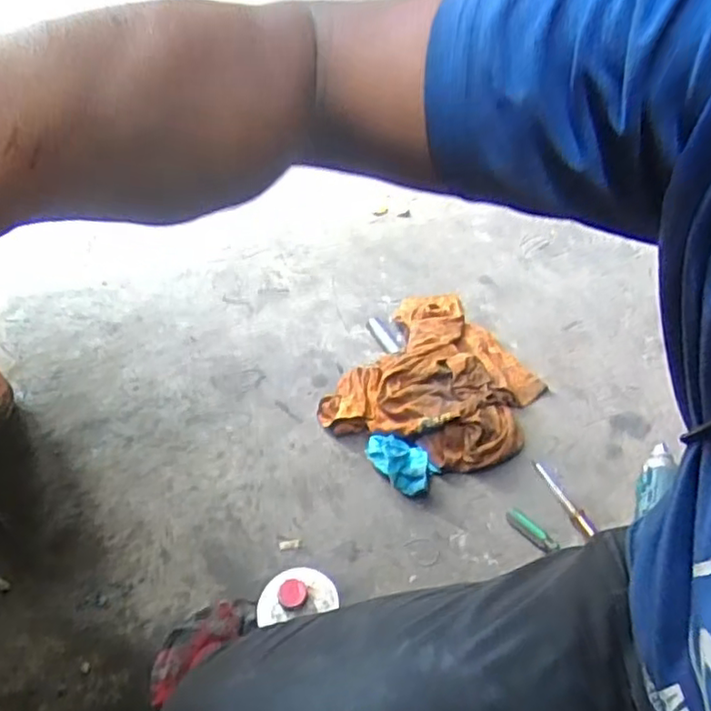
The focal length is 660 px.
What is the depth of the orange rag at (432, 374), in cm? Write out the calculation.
Endpoints: (453, 294), (336, 435)
Real size ≈ 30.7 cm
Size in pixels = √((453 − 336)² + (435 − 294)²) = 183 px
Depth = focal length × real size ÷ size in pixels = 660 × 30.7 ÷ 183 = 110.7 cm
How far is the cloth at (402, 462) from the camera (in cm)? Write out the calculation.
Endpoints: (368, 437), (429, 487)
Real size ≈ 11.8 cm
Size in pixels = √((429 − 368)² + (487 − 437)²) = 79 px
Depth = focal length × real size ÷ size in pixels = 660 × 11.8 ÷ 79 = 98.6 cm
